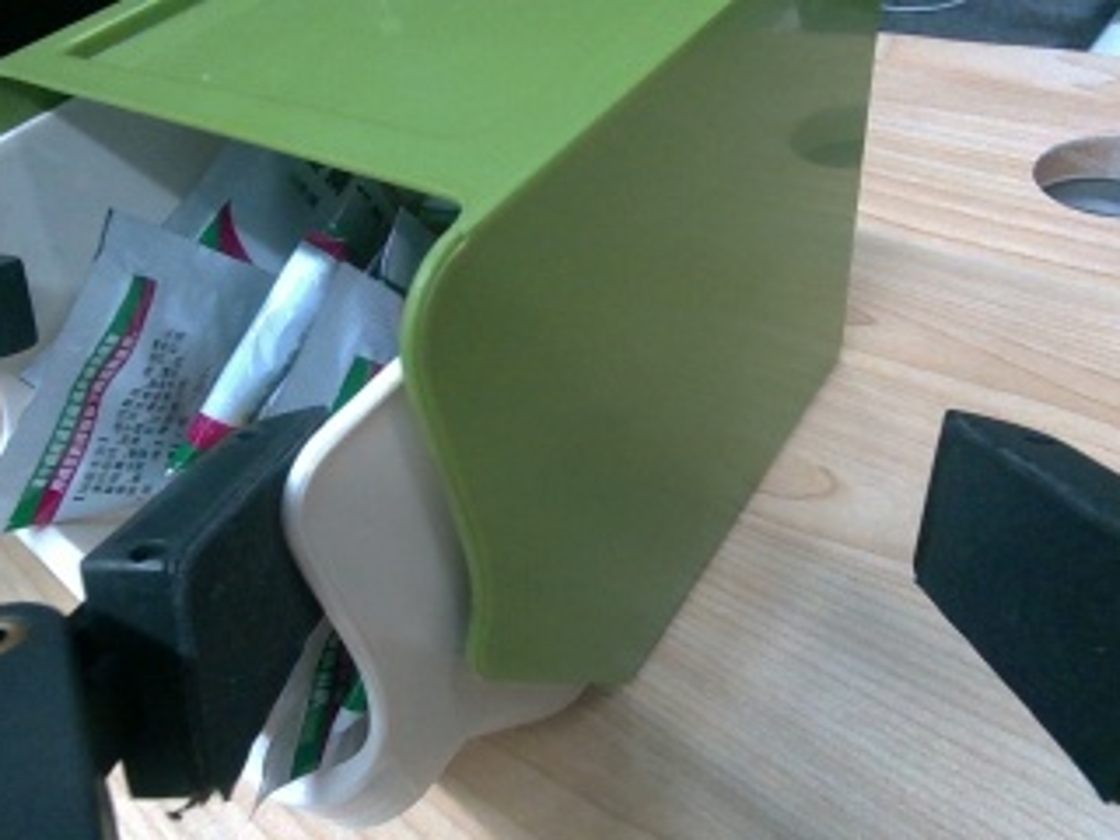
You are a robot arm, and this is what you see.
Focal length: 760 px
| sensor-to-packet at (169, 302) distance (centimetres) | 15.9 |
| the packet at (169, 302) overall length (centimetres) | 6.7 |
